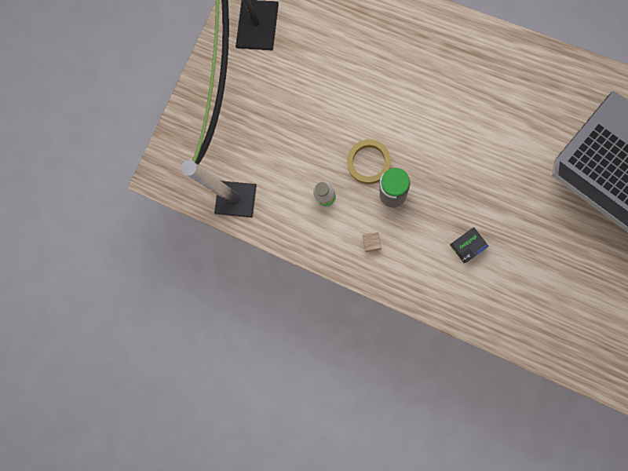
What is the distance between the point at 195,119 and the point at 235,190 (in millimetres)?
216

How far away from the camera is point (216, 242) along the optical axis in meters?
2.003

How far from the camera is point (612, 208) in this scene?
44.45 inches

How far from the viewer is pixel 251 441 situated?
75.33 inches

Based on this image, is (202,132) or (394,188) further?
(394,188)

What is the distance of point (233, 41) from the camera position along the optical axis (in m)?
1.382

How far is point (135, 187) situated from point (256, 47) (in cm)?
46.2

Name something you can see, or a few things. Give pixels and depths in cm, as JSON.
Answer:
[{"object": "box", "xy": [469, 245], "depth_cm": 122.3}, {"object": "block", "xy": [371, 242], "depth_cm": 125.2}, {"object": "bottle", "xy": [324, 194], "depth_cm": 120.3}]

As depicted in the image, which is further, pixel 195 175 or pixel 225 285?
pixel 225 285

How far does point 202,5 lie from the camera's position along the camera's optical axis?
2.108 metres

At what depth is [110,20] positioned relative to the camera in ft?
7.038

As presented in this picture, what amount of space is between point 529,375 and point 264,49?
1346mm

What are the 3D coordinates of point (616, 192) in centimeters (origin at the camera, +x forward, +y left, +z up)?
(122.6, -68.0, 9.6)

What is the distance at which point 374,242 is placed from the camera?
125.1 centimetres

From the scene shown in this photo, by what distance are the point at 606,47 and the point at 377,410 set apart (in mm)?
1499

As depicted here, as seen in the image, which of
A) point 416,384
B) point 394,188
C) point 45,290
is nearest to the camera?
point 394,188

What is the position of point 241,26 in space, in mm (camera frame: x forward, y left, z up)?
(1367, 182, 524)

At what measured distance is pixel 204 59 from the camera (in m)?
1.385
